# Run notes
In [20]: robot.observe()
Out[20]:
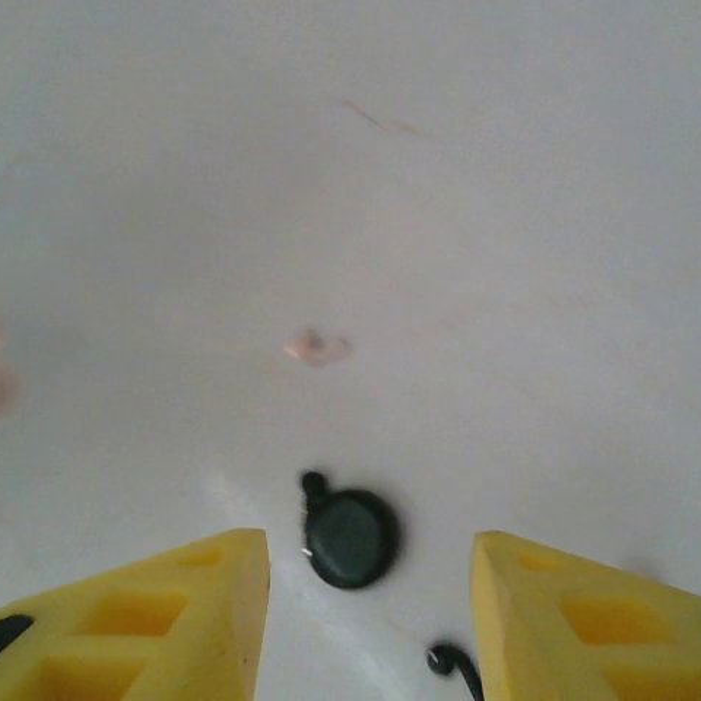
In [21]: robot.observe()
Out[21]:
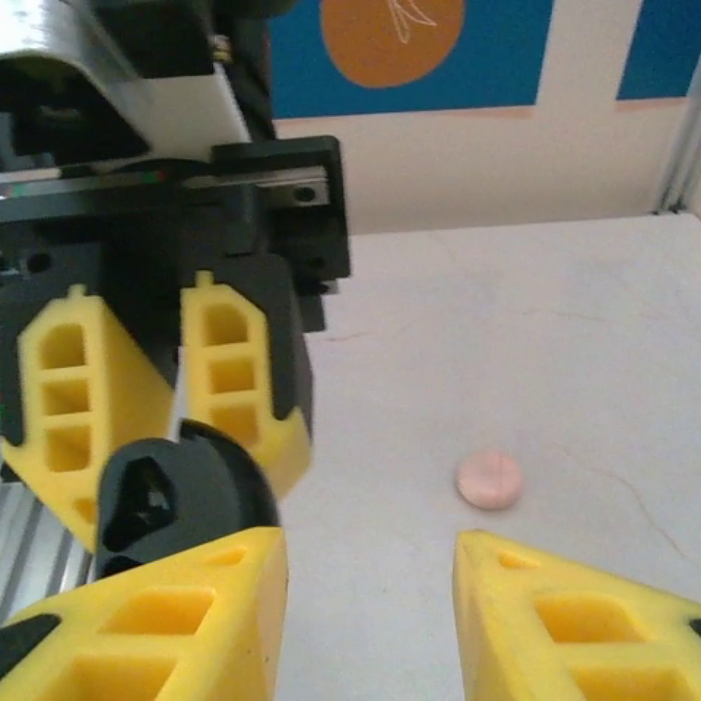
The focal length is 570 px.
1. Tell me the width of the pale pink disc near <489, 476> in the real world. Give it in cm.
5.2 cm
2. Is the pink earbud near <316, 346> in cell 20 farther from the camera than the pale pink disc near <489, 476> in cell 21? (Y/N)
N
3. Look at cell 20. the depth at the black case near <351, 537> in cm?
27.5 cm
